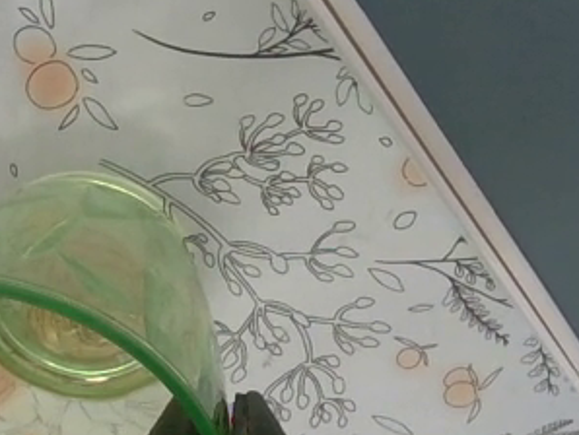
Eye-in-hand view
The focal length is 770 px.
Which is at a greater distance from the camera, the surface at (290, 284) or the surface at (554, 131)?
the surface at (290, 284)
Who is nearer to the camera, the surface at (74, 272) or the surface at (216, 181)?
the surface at (74, 272)
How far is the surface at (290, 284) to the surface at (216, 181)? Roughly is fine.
3cm
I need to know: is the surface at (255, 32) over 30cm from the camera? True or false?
false
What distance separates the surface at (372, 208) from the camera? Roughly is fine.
20cm
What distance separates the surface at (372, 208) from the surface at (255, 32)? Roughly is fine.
5cm
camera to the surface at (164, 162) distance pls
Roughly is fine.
19cm
